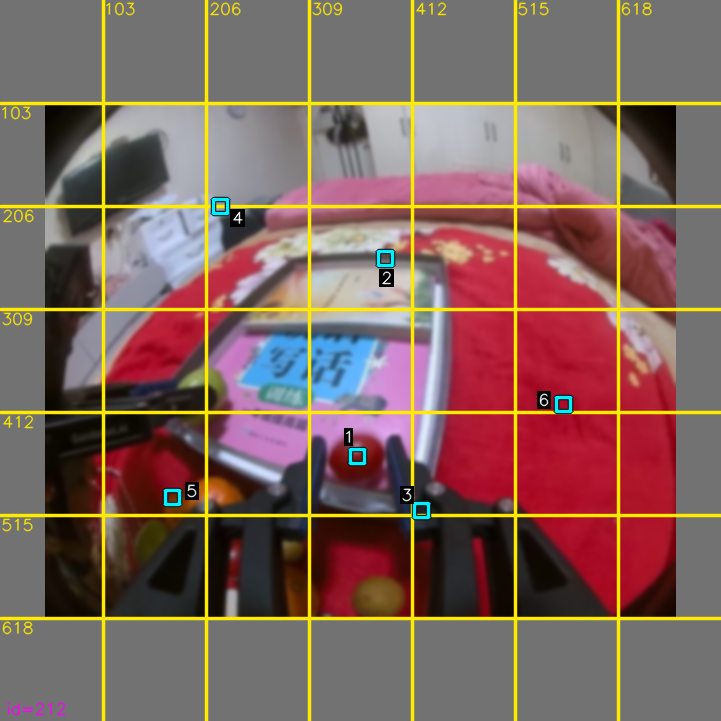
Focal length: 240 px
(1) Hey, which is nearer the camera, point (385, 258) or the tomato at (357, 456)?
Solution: The tomato at (357, 456).
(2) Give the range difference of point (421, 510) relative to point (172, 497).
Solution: -5.2 cm.
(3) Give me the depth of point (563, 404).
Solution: 13.7 cm.
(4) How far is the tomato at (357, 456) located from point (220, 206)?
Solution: 229.2 cm.
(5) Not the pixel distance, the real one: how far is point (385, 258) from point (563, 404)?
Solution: 27.4 cm.
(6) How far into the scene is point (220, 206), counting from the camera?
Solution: 140.3 cm.
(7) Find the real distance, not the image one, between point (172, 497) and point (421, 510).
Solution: 16.8 cm.
